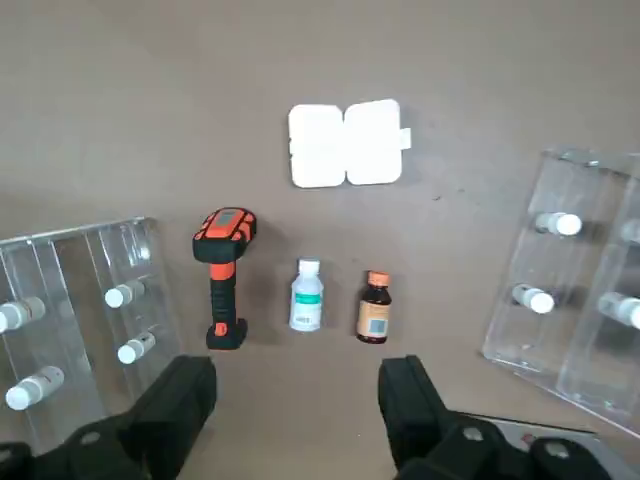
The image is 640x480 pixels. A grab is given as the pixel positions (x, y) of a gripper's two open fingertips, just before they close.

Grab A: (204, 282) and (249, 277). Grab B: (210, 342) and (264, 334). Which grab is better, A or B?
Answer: A

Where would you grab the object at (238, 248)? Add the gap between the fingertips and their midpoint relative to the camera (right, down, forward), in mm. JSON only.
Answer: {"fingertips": [[208, 280], [246, 280]], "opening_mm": 50, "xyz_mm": [-124, 47, 502]}

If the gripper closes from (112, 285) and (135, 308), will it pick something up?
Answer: Yes

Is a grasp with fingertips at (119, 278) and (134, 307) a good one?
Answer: Yes

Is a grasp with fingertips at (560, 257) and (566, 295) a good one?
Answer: No

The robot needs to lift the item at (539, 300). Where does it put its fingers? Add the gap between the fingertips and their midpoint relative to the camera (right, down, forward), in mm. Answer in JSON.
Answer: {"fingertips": [[521, 311], [540, 282]], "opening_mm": 49, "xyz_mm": [291, 74, 538]}

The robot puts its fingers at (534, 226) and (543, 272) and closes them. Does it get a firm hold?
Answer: No

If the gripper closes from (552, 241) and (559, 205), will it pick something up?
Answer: Yes

